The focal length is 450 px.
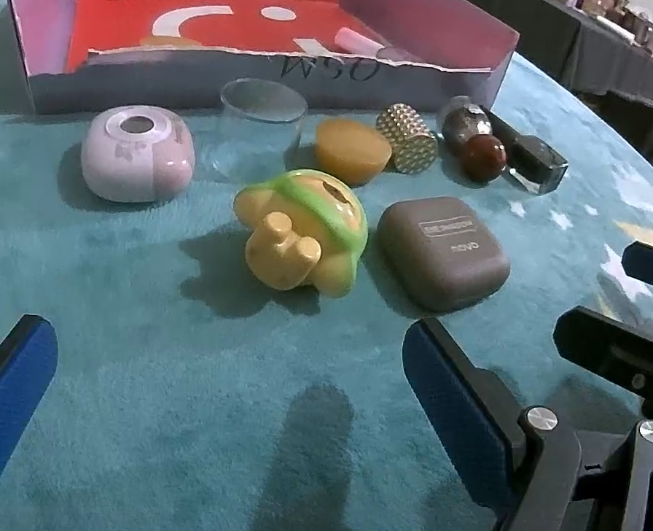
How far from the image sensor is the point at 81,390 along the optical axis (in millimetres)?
109

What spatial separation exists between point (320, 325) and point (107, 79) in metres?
0.14

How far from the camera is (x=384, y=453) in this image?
0.410ft

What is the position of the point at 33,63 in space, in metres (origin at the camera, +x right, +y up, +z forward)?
(-0.138, 0.095, 0.167)

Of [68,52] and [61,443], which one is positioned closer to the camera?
[61,443]

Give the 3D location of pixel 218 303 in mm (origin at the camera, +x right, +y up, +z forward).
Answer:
(-35, -13, 144)

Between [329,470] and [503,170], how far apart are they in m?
0.21

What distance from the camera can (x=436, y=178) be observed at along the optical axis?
0.765 feet

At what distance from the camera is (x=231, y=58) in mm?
190

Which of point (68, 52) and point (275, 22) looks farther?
point (275, 22)

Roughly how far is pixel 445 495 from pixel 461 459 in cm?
4.3

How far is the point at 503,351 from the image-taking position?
0.16m

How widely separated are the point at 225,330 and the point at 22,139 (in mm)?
135

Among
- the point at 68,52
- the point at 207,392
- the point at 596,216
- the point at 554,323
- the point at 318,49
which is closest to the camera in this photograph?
the point at 207,392

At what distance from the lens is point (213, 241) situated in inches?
6.34

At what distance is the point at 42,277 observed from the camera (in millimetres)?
127

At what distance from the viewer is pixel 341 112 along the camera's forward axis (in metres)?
0.25

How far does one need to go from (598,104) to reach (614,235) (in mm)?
2016

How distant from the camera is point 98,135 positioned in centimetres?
15.0

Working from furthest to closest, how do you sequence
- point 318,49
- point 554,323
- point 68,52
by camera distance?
point 318,49 → point 68,52 → point 554,323

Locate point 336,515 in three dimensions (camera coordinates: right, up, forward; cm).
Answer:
(0.6, -6.8, 10.9)

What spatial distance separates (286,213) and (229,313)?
0.122 feet

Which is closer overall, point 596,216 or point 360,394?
point 360,394
